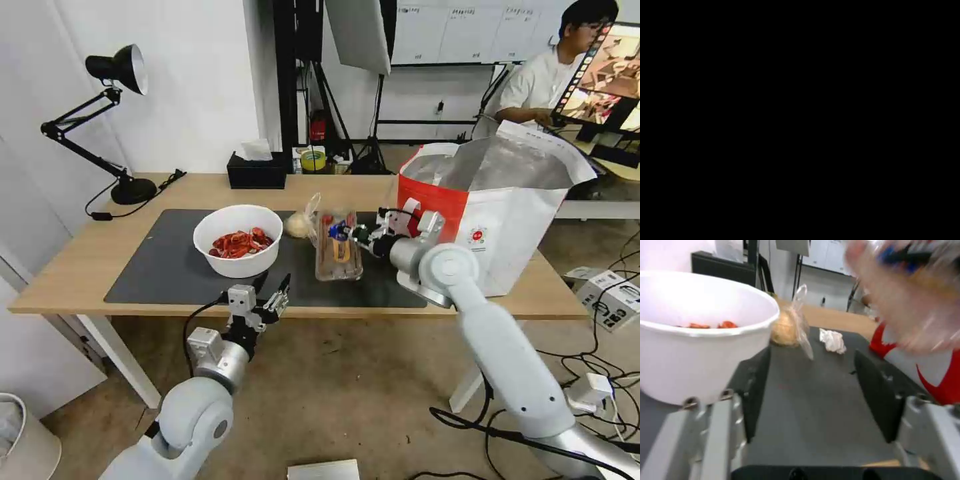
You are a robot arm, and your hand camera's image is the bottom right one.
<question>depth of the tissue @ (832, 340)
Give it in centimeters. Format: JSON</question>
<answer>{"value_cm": 42.2}</answer>
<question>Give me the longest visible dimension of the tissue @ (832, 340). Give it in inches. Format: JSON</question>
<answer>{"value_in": 2.6}</answer>
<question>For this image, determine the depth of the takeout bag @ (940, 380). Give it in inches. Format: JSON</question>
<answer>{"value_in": 13.2}</answer>
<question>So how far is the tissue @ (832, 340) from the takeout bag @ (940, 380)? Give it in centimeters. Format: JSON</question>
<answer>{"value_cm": 23.6}</answer>
